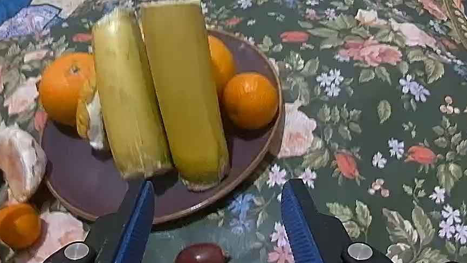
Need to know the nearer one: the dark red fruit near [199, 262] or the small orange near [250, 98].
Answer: Should be the dark red fruit.
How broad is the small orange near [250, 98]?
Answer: Just about 0.037 m.
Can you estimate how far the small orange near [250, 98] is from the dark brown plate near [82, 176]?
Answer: Roughly 0.132 m in a straight line.
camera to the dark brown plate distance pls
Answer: About 0.225 m from the camera.
